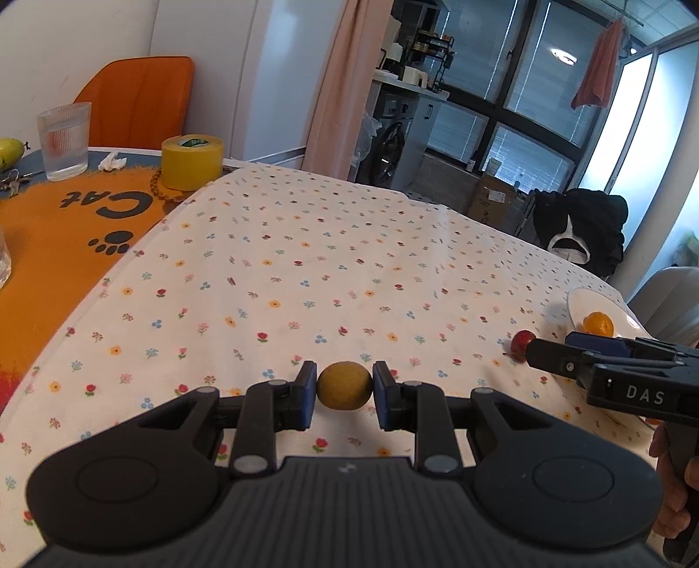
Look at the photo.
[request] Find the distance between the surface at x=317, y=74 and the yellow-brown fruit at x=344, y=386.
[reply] about 107.3 centimeters
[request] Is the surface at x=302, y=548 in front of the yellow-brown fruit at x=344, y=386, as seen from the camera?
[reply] yes
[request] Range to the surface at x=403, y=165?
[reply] about 224.7 centimeters
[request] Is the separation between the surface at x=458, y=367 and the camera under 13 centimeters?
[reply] no
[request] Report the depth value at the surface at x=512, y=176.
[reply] about 242.3 centimeters
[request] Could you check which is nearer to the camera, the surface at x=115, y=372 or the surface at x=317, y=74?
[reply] the surface at x=115, y=372
